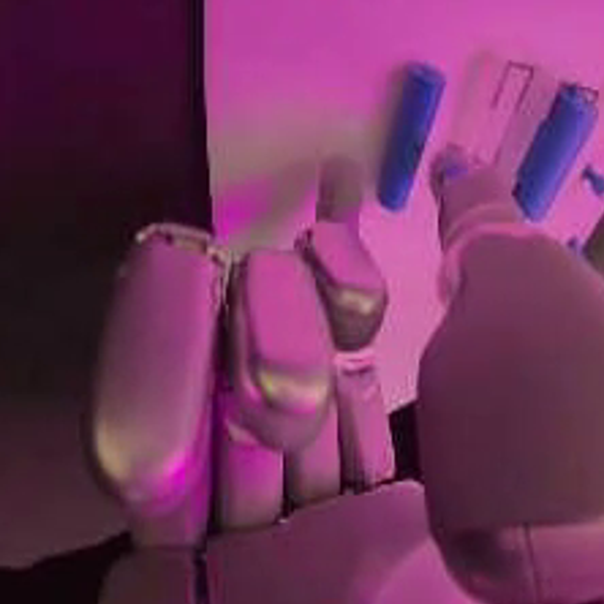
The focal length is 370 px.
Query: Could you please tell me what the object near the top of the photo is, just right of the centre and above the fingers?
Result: It is a blue, cylinder-shaped object.
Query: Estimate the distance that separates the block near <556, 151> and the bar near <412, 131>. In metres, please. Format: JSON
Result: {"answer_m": 0.080}
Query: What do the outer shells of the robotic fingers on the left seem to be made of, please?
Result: They seem to be made of smooth, hard plastic.
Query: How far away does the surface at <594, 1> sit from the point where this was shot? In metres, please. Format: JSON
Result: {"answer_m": 0.118}
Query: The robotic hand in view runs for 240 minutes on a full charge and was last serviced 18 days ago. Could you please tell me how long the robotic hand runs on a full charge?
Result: The robotic hand runs for 240 minutes on a full charge.
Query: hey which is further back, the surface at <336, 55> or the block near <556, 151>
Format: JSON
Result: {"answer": "block near <556, 151>"}
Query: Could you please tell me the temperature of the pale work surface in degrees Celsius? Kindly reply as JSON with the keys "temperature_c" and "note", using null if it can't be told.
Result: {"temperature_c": null, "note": "The temperature of the surface can't be told from the photo."}
